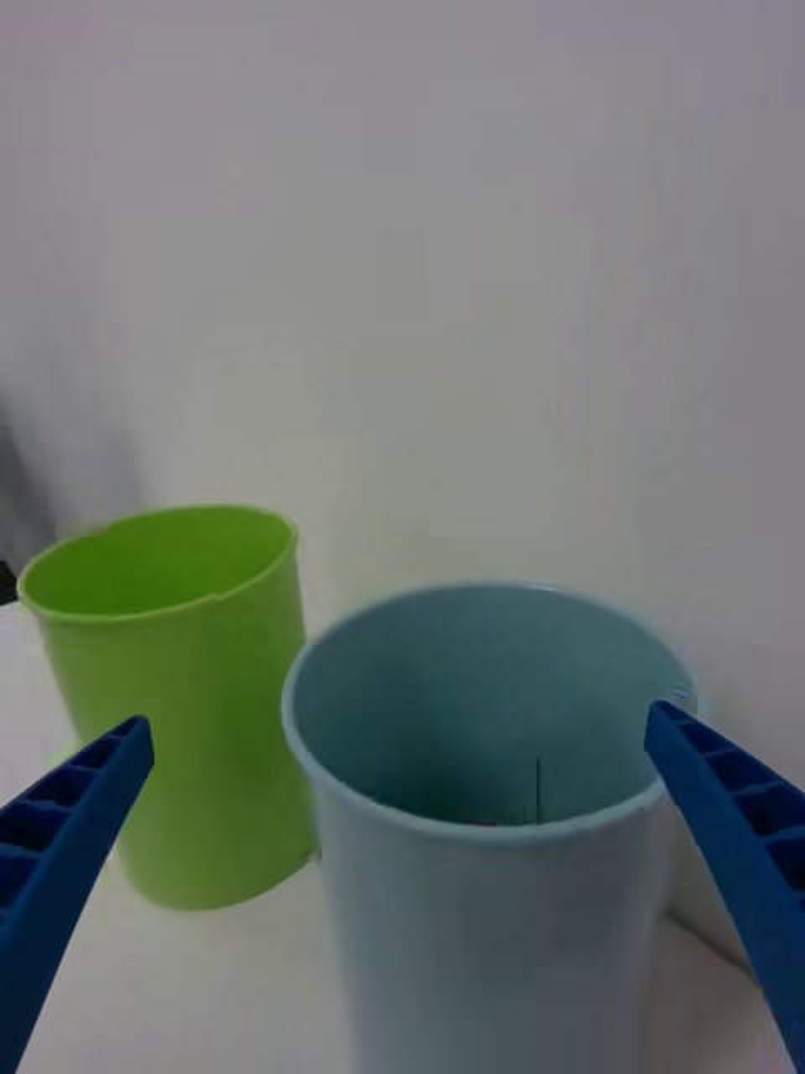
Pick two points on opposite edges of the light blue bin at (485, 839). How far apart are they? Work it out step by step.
Actual span ≈ 12.6 cm
Opposite edges: (319, 829), (673, 829)
Span in the image = 673 - 319 = 354 px
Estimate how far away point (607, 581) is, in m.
0.375
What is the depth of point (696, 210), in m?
0.281
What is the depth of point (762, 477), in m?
0.292
